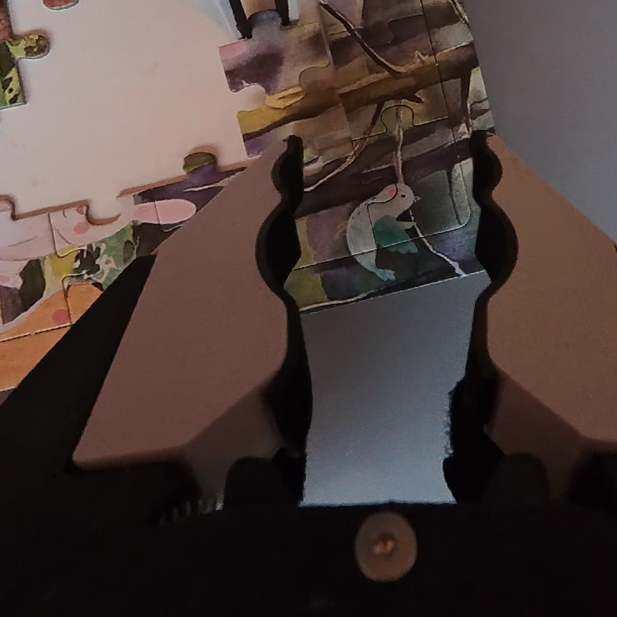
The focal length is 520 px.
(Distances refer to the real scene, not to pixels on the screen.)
Question: How distant is the spot at pixel (475, 41) from the spot at pixel (571, 491)?
Answer: 13.1 centimetres

Question: If I'm looking through this camera, how far away is the spot at pixel (571, 491)?
Answer: 6.9 centimetres

Question: Please report the distance between the lens and the spot at pixel (475, 321).
Answer: 7.9 centimetres

Question: How far does the spot at pixel (475, 41) lie from the point of view of this shot?
Answer: 14.3 centimetres

Question: does the camera sit more than 8.9 centimetres from the spot at pixel (253, 40)
(Y/N)
Answer: Y

Question: How far from the camera would you say the spot at pixel (110, 85) is?
Answer: 16.3 centimetres

